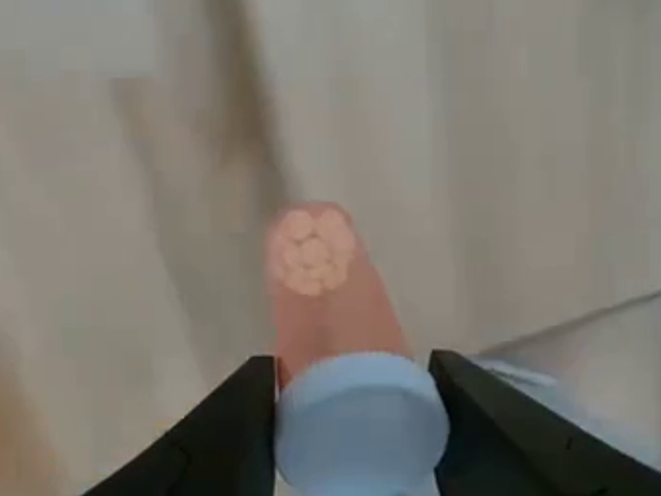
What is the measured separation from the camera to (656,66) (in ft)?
0.765

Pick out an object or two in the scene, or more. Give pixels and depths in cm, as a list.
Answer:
- pink bottle [314, 291]: 11.0 cm

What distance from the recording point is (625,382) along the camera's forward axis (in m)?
0.340

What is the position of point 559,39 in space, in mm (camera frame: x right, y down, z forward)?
(76, -69, 217)

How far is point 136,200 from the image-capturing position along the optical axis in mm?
234

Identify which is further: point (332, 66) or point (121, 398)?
point (121, 398)

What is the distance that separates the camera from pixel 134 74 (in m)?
0.220

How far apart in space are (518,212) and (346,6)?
99mm

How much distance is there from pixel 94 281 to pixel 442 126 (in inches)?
5.64

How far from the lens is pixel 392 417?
87 millimetres

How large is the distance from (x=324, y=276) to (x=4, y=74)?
0.157 m

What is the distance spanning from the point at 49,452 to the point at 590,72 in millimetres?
260

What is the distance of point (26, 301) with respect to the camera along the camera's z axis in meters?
0.233

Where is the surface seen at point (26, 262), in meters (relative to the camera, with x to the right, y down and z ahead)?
(-0.116, 0.005, 0.228)

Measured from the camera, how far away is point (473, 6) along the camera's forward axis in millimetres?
204

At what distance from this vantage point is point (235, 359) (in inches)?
10.66

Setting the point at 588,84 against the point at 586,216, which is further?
the point at 586,216

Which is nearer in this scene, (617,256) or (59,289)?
(59,289)
